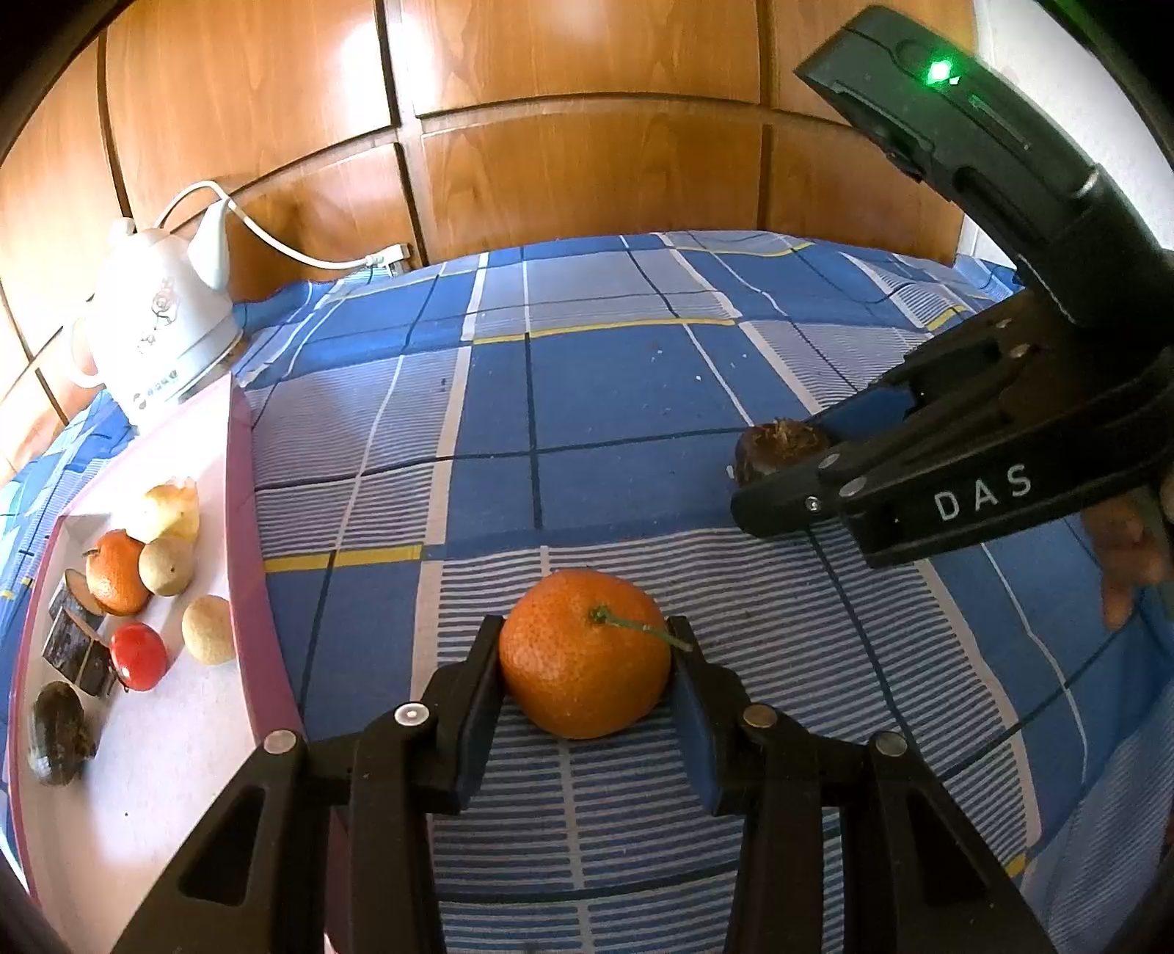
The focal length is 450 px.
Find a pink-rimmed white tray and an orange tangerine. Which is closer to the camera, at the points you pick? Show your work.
Pink-rimmed white tray: pixel (243, 514), depth ≈ 14.4 cm
Orange tangerine: pixel (585, 652), depth ≈ 8.9 cm
Comparison: 8.9 < 14.4
Answer: orange tangerine
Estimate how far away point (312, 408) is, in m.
0.222
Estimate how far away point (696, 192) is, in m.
0.398
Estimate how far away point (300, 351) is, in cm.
27.5
